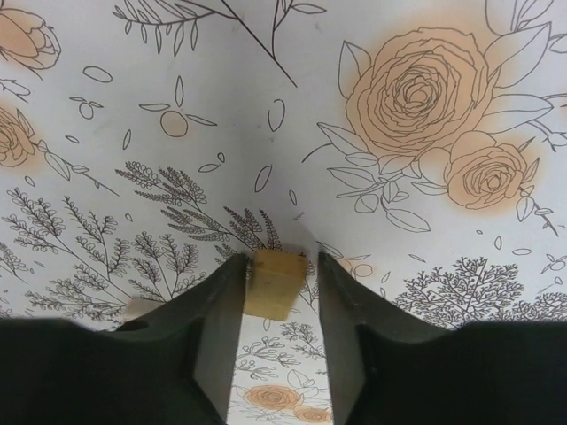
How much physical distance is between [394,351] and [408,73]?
0.083m

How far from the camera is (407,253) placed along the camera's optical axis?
14.6cm

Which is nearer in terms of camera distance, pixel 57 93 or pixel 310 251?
pixel 57 93

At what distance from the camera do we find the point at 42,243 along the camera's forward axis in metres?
0.153

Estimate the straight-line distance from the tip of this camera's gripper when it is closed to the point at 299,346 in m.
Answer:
0.075

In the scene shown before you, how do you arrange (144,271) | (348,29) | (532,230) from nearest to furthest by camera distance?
1. (348,29)
2. (532,230)
3. (144,271)

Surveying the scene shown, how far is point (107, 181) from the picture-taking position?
0.129 meters

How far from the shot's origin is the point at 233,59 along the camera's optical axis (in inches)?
3.92

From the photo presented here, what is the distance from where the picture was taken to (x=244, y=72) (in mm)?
102

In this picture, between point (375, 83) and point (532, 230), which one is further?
point (532, 230)

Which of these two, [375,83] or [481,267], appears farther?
[481,267]

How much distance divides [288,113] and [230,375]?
0.281 feet

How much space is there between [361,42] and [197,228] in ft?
0.299

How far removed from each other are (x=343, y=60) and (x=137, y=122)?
0.222 ft

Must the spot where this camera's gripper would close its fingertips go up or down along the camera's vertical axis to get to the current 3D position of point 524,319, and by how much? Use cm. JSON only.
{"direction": "down", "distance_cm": 3.2}

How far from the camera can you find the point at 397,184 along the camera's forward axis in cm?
12.4

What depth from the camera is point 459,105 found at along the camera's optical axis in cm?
10.5

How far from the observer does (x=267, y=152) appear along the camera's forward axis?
0.388 ft

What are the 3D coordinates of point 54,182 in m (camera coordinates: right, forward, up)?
(-0.087, 0.131, 0.013)

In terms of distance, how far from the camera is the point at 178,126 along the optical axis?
114 mm

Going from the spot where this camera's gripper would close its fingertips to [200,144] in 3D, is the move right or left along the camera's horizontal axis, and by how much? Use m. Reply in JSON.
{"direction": "left", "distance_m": 0.027}

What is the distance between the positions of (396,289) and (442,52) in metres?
0.104

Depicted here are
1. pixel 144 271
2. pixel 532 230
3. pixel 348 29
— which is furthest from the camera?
pixel 144 271

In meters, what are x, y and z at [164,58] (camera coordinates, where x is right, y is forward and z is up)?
(-0.035, 0.100, 0.046)

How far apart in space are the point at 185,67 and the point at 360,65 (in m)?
0.051

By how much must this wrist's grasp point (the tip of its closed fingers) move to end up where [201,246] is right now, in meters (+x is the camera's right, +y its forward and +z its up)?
(-0.034, 0.000, 0.006)

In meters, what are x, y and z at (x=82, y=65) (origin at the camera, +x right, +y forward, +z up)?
(-0.060, 0.102, 0.045)
